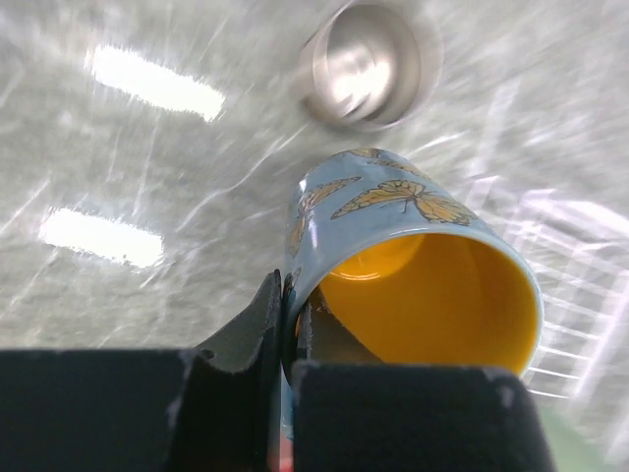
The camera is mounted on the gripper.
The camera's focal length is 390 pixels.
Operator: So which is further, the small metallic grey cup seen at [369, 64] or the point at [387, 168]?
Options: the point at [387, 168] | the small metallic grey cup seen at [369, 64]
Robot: the small metallic grey cup seen at [369, 64]
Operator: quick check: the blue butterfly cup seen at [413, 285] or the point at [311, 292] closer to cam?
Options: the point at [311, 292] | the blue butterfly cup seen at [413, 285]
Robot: the point at [311, 292]
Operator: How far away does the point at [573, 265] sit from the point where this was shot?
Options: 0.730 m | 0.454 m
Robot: 0.454 m
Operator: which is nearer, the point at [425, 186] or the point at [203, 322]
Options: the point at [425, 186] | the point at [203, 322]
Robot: the point at [425, 186]
